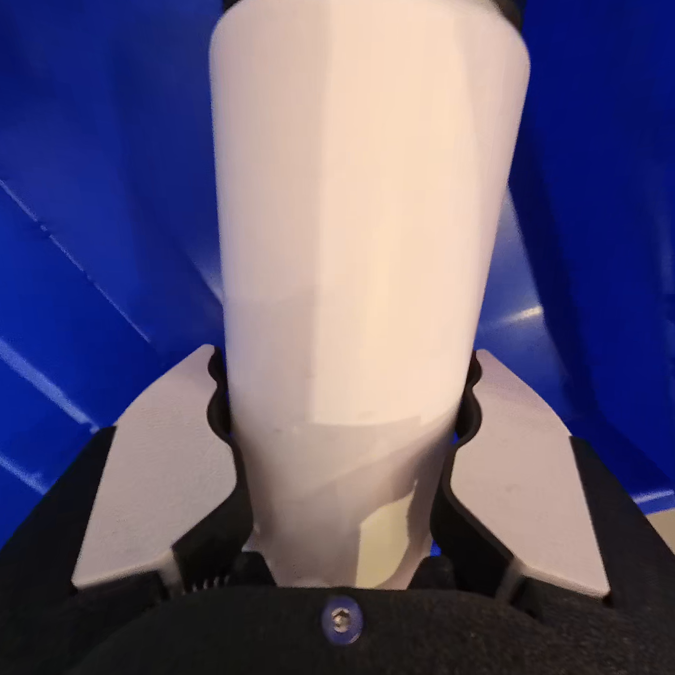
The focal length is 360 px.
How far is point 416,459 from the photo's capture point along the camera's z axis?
0.301ft

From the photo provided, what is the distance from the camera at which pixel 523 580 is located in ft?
0.182

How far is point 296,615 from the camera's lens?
0.153ft

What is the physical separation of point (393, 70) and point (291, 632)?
3.40 inches

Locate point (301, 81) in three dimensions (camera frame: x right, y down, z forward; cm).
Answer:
(-0.6, -4.3, 6.5)

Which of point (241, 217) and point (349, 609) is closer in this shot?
point (349, 609)

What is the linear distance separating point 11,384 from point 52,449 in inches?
0.99

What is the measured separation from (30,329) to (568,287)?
211mm

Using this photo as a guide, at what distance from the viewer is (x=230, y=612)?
0.154ft

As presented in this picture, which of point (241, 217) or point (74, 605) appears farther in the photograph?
point (241, 217)

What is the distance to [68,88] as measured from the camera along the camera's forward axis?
13.4 centimetres

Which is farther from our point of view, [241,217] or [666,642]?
[241,217]

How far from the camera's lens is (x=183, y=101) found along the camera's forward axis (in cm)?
13.4

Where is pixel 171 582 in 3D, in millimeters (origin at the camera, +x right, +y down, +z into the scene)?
(-28, 42, 58)

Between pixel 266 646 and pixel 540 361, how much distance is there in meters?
0.170

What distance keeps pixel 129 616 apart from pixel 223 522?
0.063ft

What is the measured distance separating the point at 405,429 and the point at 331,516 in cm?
3.2

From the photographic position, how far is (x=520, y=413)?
0.091 metres

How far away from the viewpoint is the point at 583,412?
0.598 feet

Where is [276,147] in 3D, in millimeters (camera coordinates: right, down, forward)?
(-11, -34, 70)

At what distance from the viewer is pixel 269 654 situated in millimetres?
43
